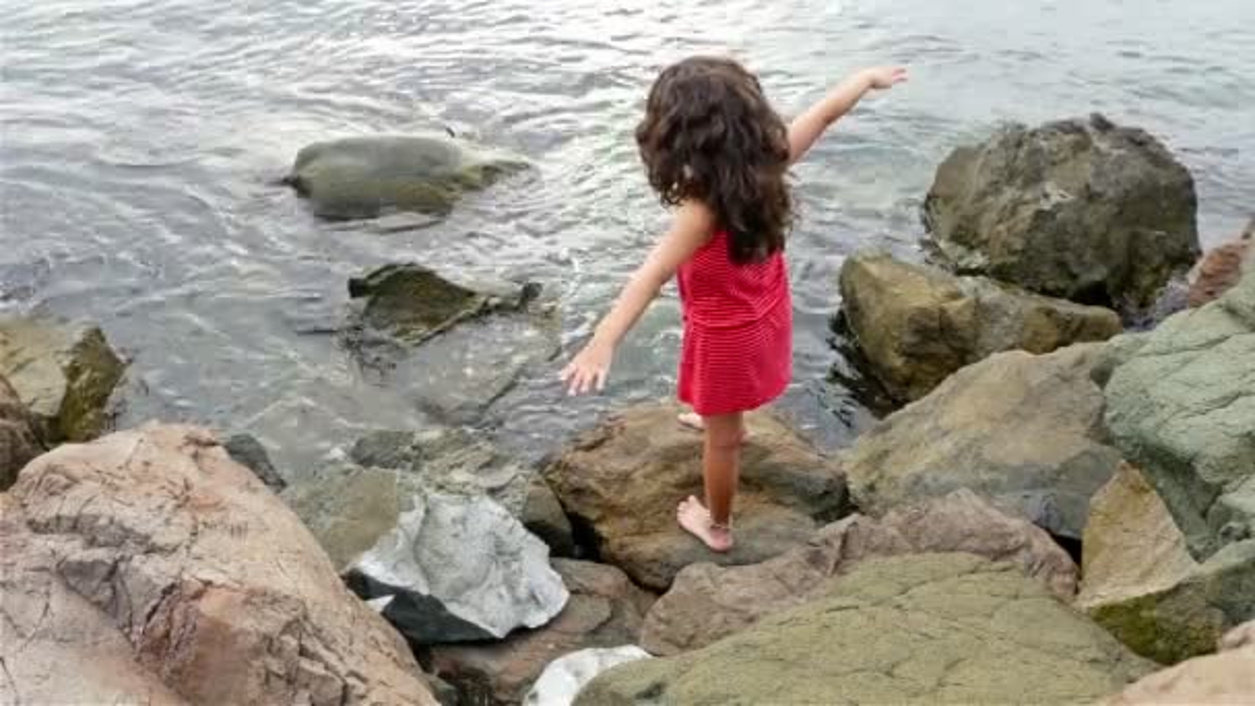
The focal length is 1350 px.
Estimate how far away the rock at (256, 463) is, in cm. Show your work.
Opposite edges: (224, 437), (286, 486)
Actual span ≈ 35.4 cm
Span in pixels = √((286 − 224)² + (486 − 437)²) = 79 px
Depth = focal length × actual span / span in pixels = 1350 × 35.4 / 79 = 604.9 cm
